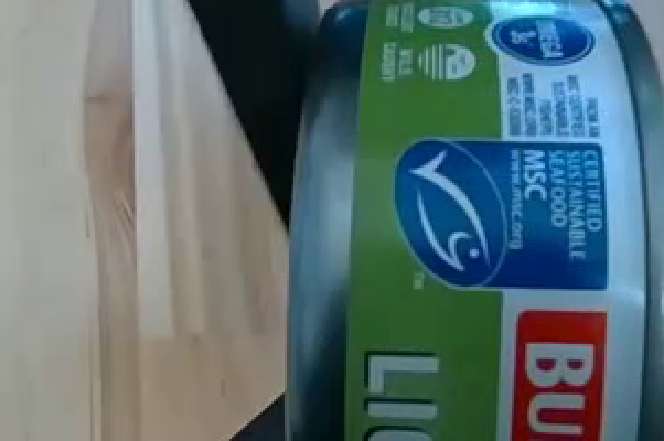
Q1. The blue label at (499, 201) — how wide is it in reality? A rough figure will do.
A1. 2 centimetres

Q2. The blue label at (499, 201) — depth? A rough figure will do.
A2. 6 centimetres

